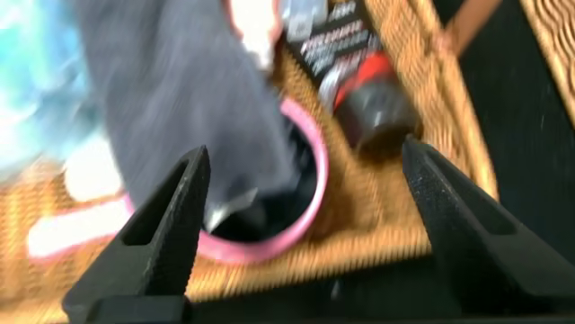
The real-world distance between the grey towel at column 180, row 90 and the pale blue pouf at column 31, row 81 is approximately 71 mm.
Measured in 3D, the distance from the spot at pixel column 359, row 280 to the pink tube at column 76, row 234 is 174 mm.
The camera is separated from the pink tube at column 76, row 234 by 154 mm.
